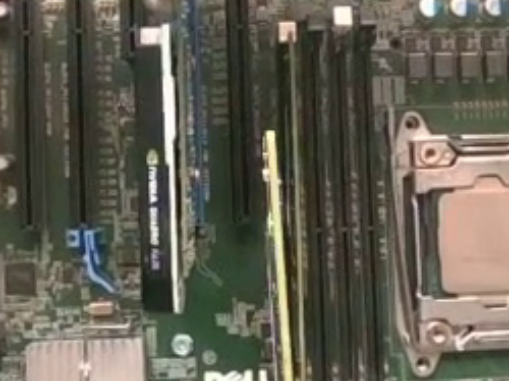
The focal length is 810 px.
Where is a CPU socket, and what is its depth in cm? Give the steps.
Pixel: (487, 251)
Endpoints: (485, 135), (497, 348)
Size in pixels = √((497 - 485)² + (348 - 135)²) = 213 px
Physical size ≈ 8.3 cm
Distance = focal length × physical size / size in pixels = 810 × 8.3 / 213 = 31.6 cm
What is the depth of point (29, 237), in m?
0.312
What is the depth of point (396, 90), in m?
0.321
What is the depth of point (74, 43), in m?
0.308
